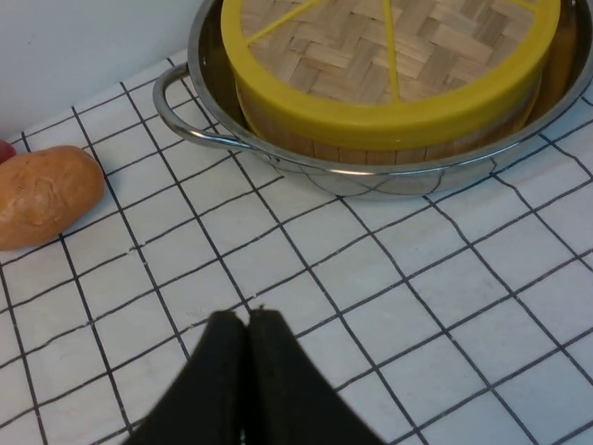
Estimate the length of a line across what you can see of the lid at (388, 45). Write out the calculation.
Physical span ≈ 20.2 cm
Edges: (225, 45), (548, 45)
Apparent span = 548 − 225 = 323 px
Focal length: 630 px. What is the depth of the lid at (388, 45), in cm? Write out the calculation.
Distance from the camera = focal length × physical span / apparent span = 630 × 20.2 / 323 = 39.4 cm
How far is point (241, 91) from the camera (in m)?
0.438
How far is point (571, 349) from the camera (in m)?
0.353
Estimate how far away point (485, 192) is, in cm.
42.3
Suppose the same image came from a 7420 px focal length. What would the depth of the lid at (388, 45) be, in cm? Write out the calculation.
Distance from the camera = focal length × physical span / apparent span = 7420 × 20.2 / 323 = 464.0 cm
